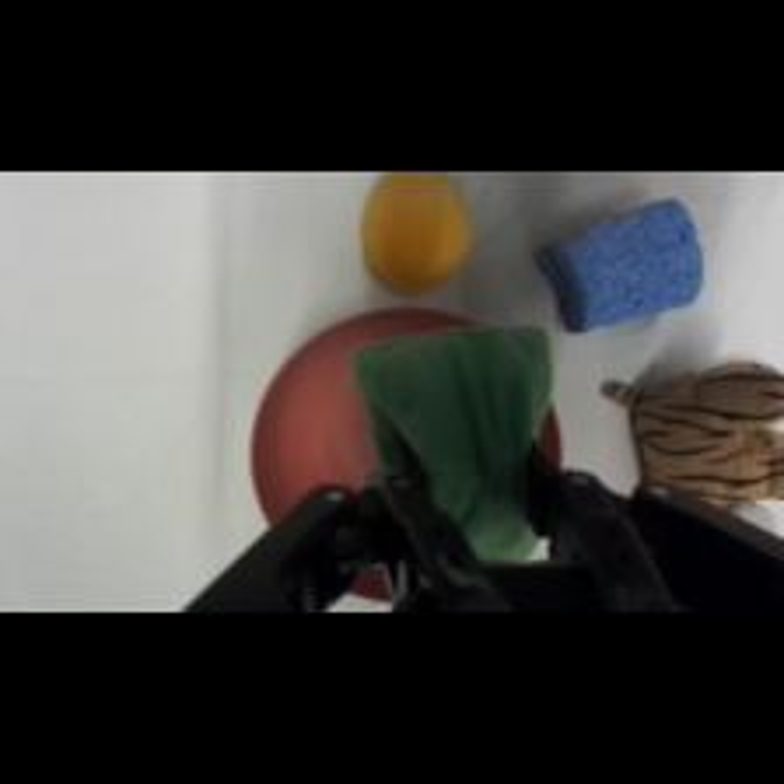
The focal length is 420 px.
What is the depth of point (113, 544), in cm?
31.8
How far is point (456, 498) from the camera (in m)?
0.138
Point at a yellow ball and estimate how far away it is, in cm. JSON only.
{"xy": [414, 229], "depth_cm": 22.1}
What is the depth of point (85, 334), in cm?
29.1
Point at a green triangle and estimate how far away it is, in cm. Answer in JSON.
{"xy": [460, 425], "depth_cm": 14.2}
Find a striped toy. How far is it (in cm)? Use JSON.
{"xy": [708, 428], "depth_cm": 24.0}
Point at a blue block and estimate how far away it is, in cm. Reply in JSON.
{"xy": [621, 264], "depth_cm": 23.7}
